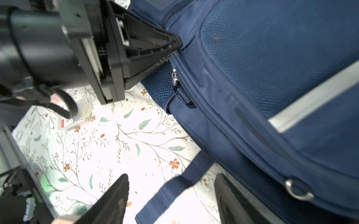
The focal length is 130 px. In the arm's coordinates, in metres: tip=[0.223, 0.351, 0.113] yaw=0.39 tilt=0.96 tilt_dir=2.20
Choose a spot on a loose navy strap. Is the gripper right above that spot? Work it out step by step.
Loose navy strap: at (180, 186)
Where the gripper would land: (194, 177)
Error right in the picture: about -0.021 m
Error up in the picture: about -0.011 m
Picture right, in the arm's axes = (cos(yaw), sin(yaw)) = (cos(0.39), sin(0.39)) = (0.925, 0.380)
Picture up, in the arm's axes = (-sin(yaw), cos(yaw)) = (-0.380, 0.925)
Move = error right * picture right + error up * picture up = -0.021 * (0.925, 0.380) + (-0.011) * (-0.380, 0.925) = (-0.015, -0.018) m
Target = tip + move = (0.223, 0.351) + (-0.015, -0.018) = (0.208, 0.333) m
Distance to move = sqrt((-0.015)^2 + (-0.018)^2) = 0.023 m
Lined up (within 0.02 m)? 0.023 >= 0.02, so no
